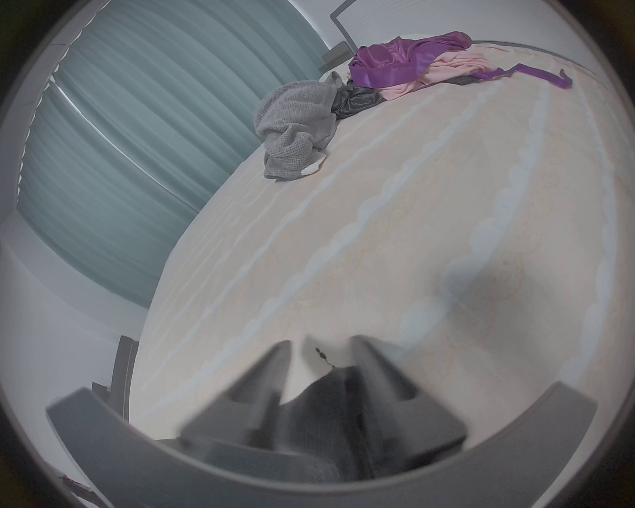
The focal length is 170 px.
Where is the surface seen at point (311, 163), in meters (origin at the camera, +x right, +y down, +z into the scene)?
(-0.008, -0.121, 0.213)

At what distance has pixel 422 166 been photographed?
4.47 inches

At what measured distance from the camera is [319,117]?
9.93 inches

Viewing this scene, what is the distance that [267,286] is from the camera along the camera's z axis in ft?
0.49

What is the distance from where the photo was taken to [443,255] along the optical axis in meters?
0.08

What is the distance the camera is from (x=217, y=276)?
0.23 meters

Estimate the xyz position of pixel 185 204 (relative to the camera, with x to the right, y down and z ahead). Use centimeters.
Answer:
(-109.1, -41.2, 117.6)

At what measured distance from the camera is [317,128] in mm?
248

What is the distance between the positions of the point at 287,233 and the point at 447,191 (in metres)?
0.14

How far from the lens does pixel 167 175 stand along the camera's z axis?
980 mm

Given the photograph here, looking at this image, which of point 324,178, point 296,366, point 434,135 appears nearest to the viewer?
point 296,366

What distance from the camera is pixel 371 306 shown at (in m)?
0.09

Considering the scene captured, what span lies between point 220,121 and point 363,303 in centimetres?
147.5

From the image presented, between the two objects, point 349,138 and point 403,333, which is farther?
point 349,138

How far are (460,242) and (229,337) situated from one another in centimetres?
19.5

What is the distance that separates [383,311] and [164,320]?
50.7cm

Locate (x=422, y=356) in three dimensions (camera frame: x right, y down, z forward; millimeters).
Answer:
(46, 45, 62)

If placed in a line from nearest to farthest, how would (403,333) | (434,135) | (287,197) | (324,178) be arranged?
(403,333) → (434,135) → (324,178) → (287,197)

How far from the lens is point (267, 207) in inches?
9.56

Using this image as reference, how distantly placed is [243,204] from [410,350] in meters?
0.36

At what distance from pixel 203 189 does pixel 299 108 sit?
1332 mm

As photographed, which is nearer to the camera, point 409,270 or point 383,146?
point 409,270

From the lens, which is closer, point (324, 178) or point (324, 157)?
point (324, 178)
